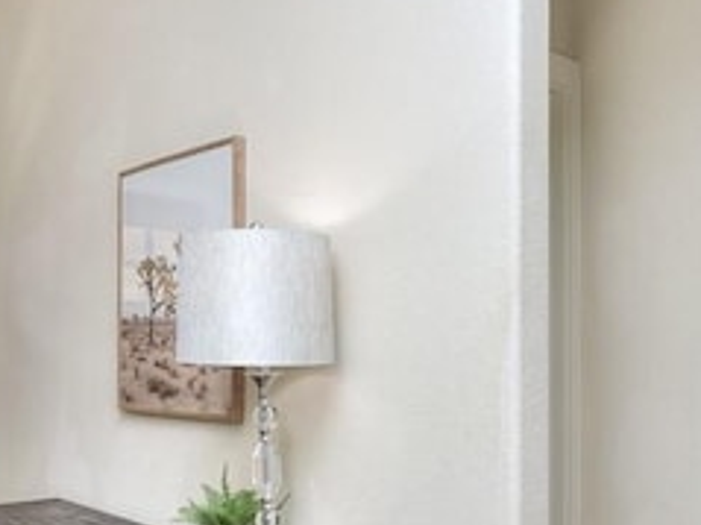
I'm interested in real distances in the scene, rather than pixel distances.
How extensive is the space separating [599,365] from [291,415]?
1004mm

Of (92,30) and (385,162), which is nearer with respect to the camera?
(385,162)

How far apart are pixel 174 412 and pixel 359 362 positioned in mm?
732

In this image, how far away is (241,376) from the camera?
225 centimetres

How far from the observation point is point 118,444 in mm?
2675

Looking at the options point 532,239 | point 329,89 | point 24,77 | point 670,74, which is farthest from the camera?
point 24,77

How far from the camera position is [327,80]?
2095mm

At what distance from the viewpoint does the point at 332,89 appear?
2.08 m

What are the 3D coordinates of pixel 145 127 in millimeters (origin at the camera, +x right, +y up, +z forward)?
(-619, 395, 2681)

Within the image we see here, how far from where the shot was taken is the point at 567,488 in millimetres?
2644

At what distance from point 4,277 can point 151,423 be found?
1.21 metres

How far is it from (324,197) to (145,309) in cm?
81

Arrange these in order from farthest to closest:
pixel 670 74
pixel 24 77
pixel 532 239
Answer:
1. pixel 24 77
2. pixel 670 74
3. pixel 532 239

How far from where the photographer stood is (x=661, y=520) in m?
2.47

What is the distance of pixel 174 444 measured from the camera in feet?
8.07

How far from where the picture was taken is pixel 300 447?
206 centimetres

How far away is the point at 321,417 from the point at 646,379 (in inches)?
39.7

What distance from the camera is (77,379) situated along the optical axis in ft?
9.54

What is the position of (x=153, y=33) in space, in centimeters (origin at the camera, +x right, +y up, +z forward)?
(-59, 66, 268)

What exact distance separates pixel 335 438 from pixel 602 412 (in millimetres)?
979

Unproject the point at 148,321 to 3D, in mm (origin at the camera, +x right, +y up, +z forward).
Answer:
(-598, -174, 2587)

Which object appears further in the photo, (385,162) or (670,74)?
(670,74)
